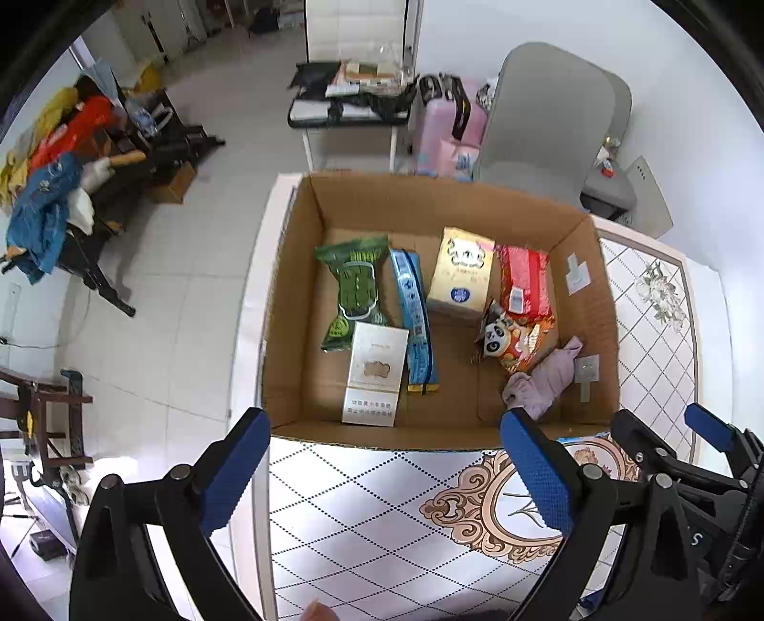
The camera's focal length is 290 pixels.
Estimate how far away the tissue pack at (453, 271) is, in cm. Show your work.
Real span ≈ 6.2 cm
Endpoints: (435, 267), (489, 280)
Apparent span = sqrt((489 - 435)^2 + (280 - 267)^2) = 56 px
Distance = focal length * real span / apparent span = 290 * 6.2 / 56 = 32.1 cm
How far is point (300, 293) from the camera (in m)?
0.297
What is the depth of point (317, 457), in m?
0.310
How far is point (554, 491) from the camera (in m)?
0.067
